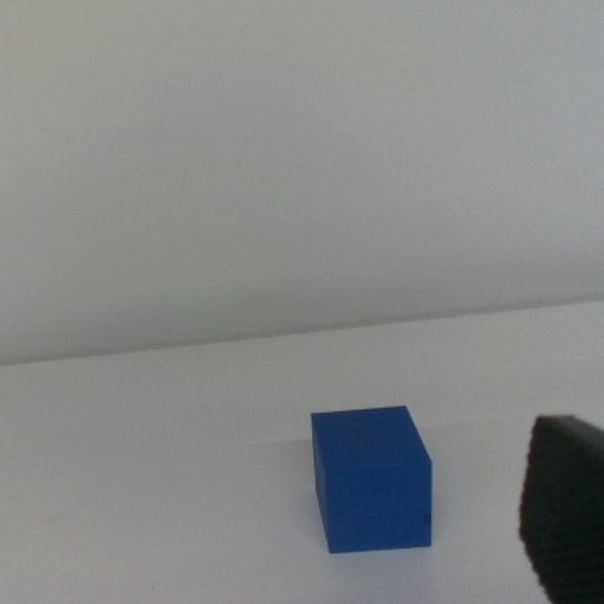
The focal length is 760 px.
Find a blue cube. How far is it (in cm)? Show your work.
Position in the image: (371, 479)
Endpoints: (369, 410), (379, 549)
Size in pixels = √((379 − 369)² + (549 − 410)²) = 139 px
Actual size ≈ 6.7 cm
Depth = focal length × actual size / size in pixels = 760 × 6.7 / 139 = 36.6 cm
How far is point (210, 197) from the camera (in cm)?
60.0
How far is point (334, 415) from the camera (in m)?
0.395
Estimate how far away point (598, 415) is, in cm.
45.4
